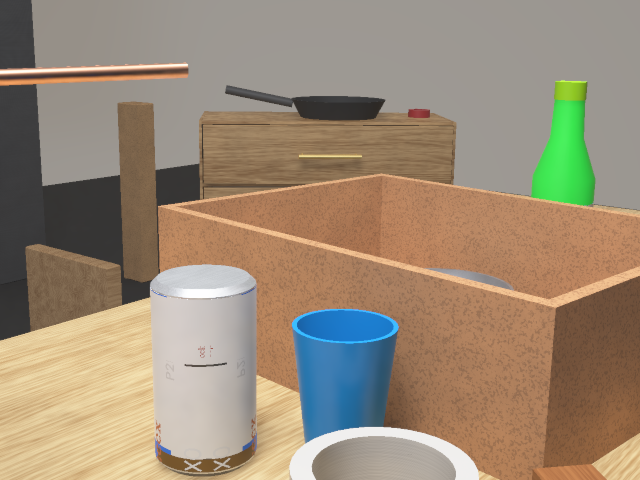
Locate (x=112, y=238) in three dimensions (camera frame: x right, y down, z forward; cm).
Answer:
(-99.6, -0.7, 417.1)

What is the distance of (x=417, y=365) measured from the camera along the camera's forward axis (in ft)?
1.908

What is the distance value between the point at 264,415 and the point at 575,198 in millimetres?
384

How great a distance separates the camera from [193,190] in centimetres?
549.1

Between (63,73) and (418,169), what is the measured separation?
1779 mm

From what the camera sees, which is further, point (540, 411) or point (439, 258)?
point (439, 258)

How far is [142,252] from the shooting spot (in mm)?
3403

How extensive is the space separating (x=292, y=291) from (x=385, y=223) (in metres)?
0.330

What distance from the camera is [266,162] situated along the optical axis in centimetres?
208.2

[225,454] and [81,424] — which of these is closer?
[225,454]

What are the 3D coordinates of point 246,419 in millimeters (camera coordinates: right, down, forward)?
(-46, 113, 548)

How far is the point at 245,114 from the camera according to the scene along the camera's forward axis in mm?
2245

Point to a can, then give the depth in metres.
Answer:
(204, 368), 0.524 metres

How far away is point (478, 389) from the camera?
54.8cm

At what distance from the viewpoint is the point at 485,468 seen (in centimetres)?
55.3

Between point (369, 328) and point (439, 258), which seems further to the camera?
point (439, 258)

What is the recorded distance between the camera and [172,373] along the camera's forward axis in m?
0.529

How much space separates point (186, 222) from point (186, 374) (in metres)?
0.245
